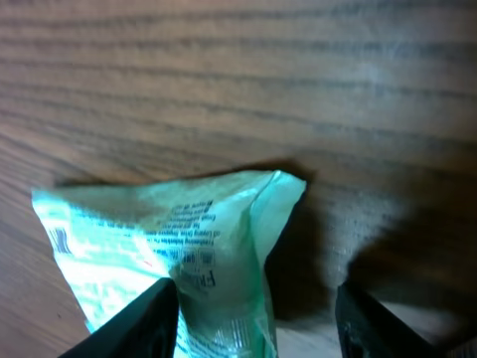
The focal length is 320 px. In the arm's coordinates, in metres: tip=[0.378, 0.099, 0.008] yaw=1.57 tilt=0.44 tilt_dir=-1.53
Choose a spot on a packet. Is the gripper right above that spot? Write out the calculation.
Packet: pixel (189, 230)
Where the gripper would land: (261, 293)
Gap right in the picture ~ -0.024 m
Gap up in the picture ~ 0.016 m
Picture right, in the arm's axes = (cos(yaw), sin(yaw)) = (cos(1.57), sin(1.57)) = (0.001, 1.000)
Picture up, in the arm's axes = (-sin(yaw), cos(yaw)) = (-1.000, 0.001)
Move = gap right * picture right + gap up * picture up = -0.024 * (0.001, 1.000) + 0.016 * (-1.000, 0.001) = (-0.016, -0.024) m
Goal = tip + move = (0.378, 0.099) + (-0.016, -0.024) = (0.362, 0.075) m
Distance to move = sqrt((-0.016)**2 + (-0.024)**2) = 0.029 m
Lined up (within 0.02 m)? 0.029 >= 0.02, so no
